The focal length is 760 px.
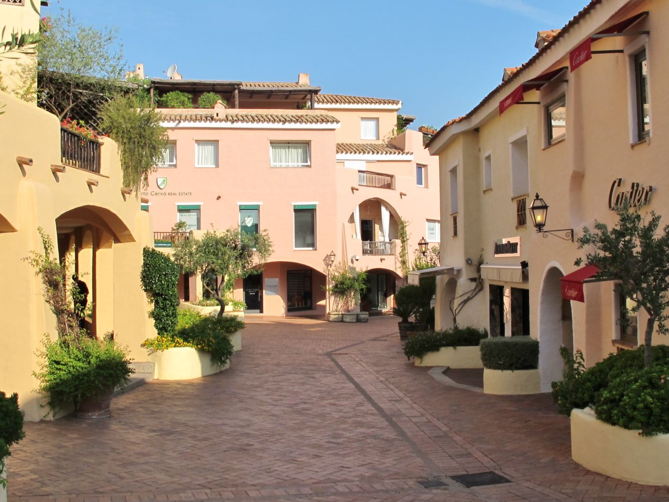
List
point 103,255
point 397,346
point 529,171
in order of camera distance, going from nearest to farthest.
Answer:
point 529,171 → point 103,255 → point 397,346

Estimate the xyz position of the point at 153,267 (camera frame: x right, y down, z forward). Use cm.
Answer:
(-442, 40, 1842)

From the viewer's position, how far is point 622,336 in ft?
38.9

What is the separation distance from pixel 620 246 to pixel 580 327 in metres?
4.39

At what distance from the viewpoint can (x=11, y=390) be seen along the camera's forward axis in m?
12.4

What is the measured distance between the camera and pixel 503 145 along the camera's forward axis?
1732 centimetres

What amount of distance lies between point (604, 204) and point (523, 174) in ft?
15.4

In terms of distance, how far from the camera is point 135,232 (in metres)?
18.4

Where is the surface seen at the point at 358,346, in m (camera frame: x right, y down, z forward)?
(0.79, 3.21, 25.59)

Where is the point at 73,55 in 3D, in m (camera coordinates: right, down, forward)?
(-6.64, -4.99, 19.00)

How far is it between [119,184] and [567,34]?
407 inches

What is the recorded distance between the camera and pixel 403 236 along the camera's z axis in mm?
42207

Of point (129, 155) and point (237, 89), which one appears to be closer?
point (129, 155)

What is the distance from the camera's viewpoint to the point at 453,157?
21.2 m

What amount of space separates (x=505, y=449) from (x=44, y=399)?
743cm

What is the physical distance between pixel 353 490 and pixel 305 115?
3163cm

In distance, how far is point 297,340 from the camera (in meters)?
27.6

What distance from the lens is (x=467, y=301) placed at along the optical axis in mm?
20334

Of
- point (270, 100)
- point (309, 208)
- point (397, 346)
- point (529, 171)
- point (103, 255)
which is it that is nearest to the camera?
point (529, 171)

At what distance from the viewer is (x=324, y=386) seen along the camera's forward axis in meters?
16.8

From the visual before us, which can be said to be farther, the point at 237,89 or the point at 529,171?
the point at 237,89

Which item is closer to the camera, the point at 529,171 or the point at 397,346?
the point at 529,171

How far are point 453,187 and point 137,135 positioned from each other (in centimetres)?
892
